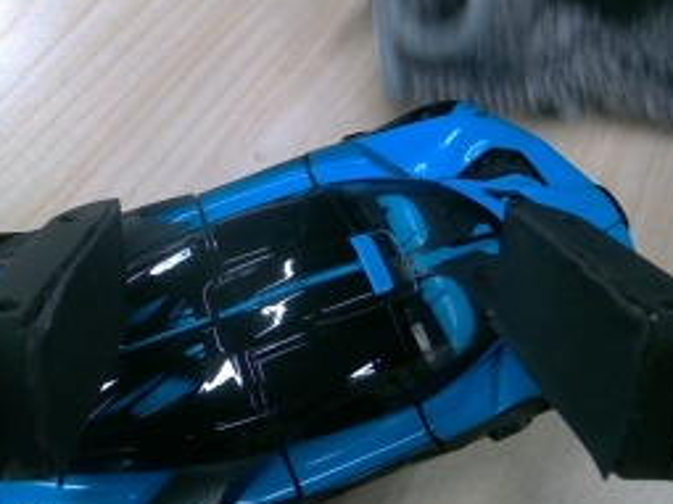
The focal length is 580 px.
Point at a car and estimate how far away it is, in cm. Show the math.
Pixel: (315, 365)
Edges: (243, 177), (349, 487)
Size in pixels = √((349 − 243)² + (487 − 177)²) = 328 px
True size ≈ 5.3 cm
Depth = focal length × true size / size in pixels = 580 × 5.3 / 328 = 9.4 cm
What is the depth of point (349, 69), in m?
0.165
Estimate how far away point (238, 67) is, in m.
0.167
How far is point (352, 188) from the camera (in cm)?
10.2
